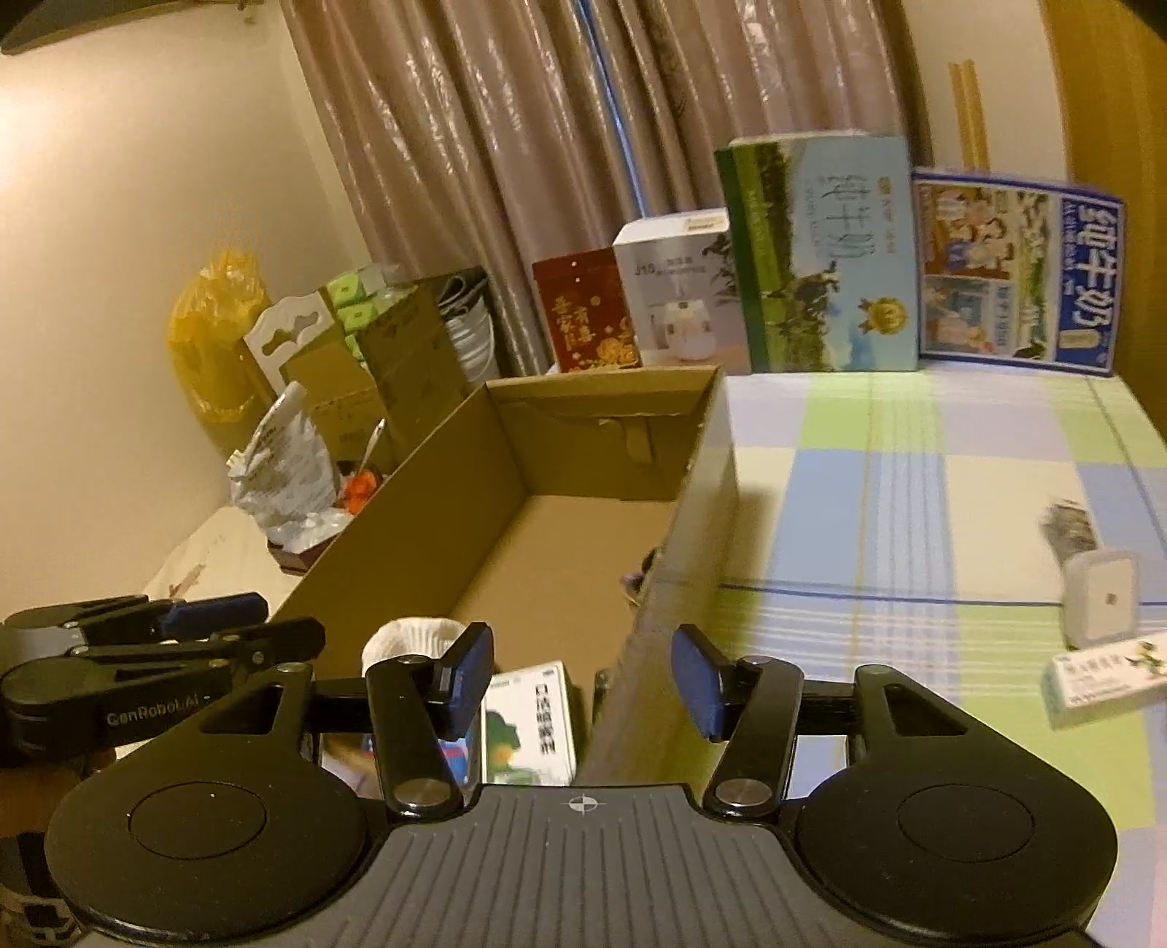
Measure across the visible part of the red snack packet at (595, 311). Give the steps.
Actual span ≈ 10.2 cm
Edges: (547, 323), (626, 304)
Span in pixels = √((626 − 547)² + (323 − 304)²) = 81 px
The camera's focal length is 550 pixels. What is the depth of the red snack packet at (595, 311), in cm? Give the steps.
Depth = focal length × actual span ÷ span in pixels = 550 × 10.2 ÷ 81 = 69.3 cm
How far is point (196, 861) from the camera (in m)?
0.037
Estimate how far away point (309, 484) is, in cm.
111.2
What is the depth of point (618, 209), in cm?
141.8
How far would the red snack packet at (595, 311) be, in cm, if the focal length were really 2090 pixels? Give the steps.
Depth = focal length × actual span ÷ span in pixels = 2090 × 10.2 ÷ 81 = 263.2 cm
